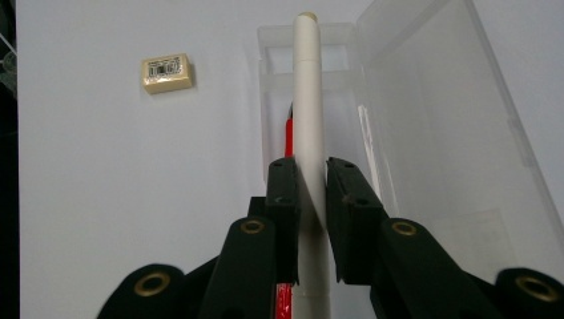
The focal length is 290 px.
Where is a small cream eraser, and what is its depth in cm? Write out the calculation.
Pixel: (165, 69)
Endpoints: (141, 78), (189, 69)
Size in the image = √((189 - 141)² + (78 - 69)²) = 49 px
Real size ≈ 3.4 cm
Depth = focal length · real size / size in the image = 290 · 3.4 / 49 = 20.1 cm
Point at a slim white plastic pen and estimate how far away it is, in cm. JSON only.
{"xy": [310, 297], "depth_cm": 8.3}
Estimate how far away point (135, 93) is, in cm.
21.2
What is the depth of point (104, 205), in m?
0.184
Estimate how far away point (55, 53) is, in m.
0.224
